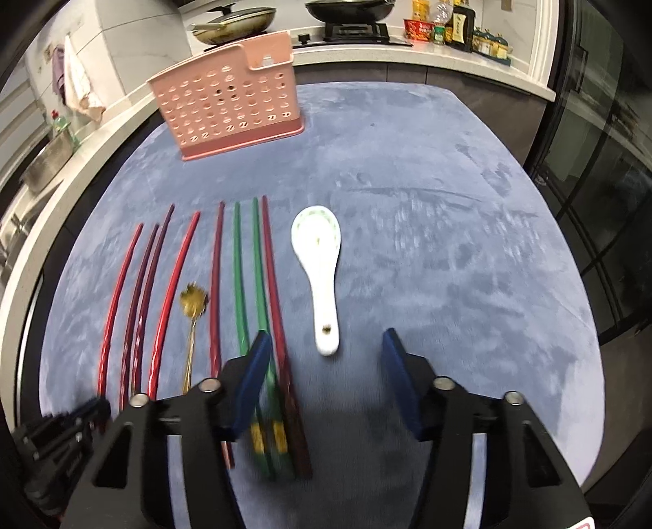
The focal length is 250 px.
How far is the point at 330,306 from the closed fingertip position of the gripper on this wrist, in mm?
31

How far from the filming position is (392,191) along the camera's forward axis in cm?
22.7

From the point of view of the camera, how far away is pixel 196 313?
0.178 m

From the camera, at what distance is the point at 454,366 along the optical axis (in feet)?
0.473

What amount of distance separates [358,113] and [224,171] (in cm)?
21.0

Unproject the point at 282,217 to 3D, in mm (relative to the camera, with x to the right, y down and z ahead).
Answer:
(-41, -50, 222)

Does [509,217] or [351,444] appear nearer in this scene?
[351,444]

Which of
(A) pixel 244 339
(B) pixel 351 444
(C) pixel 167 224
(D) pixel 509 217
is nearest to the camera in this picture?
(B) pixel 351 444

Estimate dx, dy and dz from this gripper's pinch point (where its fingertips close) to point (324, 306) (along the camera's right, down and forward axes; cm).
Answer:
(-0.3, -1.6, 2.6)

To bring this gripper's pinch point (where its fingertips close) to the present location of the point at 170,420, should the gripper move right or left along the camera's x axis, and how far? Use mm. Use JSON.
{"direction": "left", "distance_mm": 52}

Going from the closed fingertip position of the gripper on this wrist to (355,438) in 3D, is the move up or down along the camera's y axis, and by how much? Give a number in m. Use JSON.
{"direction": "down", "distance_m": 0.064}

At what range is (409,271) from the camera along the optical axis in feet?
0.601

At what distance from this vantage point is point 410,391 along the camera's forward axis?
0.248 feet

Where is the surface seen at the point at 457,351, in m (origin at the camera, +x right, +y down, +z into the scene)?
(0.087, 0.053, 0.149)

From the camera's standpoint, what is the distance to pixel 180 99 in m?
0.218

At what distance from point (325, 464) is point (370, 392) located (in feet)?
0.181

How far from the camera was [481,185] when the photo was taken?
8.93 inches

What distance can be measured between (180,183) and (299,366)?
0.909 ft

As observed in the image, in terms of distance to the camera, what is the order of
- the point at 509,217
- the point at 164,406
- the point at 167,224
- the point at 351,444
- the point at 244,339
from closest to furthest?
the point at 164,406, the point at 351,444, the point at 244,339, the point at 509,217, the point at 167,224

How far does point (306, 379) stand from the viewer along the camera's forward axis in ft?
0.496

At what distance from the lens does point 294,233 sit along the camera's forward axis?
19.6 centimetres

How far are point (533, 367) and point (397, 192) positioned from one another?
0.196 meters

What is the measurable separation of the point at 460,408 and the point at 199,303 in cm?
18.3

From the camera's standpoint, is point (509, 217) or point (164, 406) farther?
point (509, 217)

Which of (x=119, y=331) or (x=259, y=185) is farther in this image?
(x=259, y=185)

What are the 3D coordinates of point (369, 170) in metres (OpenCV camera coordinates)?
(0.044, -0.107, 0.245)

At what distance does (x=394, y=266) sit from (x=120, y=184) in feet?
1.528
